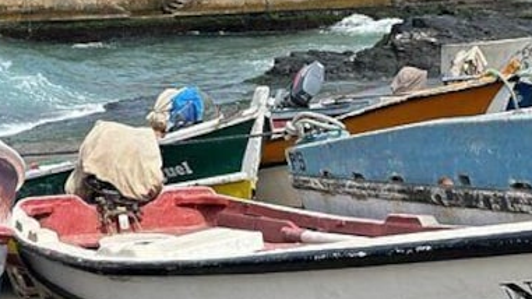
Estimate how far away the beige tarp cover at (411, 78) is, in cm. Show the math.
Edge pixels: (390, 83), (427, 83)
Actual span ≈ 36.8 cm
Span in pixels = 427 - 390 = 37 px
Focal length ≈ 1160 px
Distance from the camera = focal length × actual span / span in pixels = 1160 × 36.8 / 37 = 1153.7 cm
